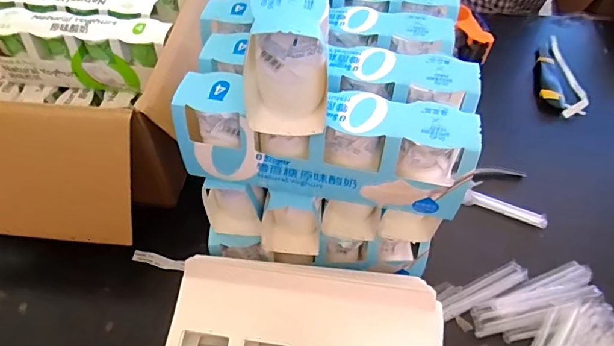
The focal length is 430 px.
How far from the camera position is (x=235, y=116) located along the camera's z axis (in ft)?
1.256

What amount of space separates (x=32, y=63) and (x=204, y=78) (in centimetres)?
37.9

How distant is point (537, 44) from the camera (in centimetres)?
88.6

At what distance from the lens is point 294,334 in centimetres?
44.5

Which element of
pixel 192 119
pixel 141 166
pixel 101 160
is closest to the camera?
pixel 192 119

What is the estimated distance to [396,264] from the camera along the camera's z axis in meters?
0.555

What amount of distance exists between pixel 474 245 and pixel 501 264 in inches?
1.69

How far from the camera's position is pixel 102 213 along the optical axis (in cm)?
51.4

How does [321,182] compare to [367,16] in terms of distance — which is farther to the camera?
[367,16]

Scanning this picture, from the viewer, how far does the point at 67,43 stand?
1.924 ft

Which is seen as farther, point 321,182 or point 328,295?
point 328,295

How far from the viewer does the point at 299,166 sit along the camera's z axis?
40.4 cm

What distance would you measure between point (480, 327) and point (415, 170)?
0.903 ft

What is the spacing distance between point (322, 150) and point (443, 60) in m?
0.150

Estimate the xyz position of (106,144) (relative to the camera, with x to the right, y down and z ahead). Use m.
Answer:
(-0.230, -0.032, 0.493)

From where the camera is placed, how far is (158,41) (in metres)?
0.575

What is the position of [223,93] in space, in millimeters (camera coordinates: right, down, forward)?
(-76, -72, 390)

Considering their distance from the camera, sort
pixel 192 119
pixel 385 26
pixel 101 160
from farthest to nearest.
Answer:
1. pixel 101 160
2. pixel 385 26
3. pixel 192 119

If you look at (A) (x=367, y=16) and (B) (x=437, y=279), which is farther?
(B) (x=437, y=279)

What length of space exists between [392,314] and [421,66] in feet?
0.831

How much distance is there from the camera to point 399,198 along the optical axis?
0.404 meters

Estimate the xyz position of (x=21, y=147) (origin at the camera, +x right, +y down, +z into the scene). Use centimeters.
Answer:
(-32.4, -2.9, 48.9)

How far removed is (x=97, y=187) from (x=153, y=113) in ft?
0.357
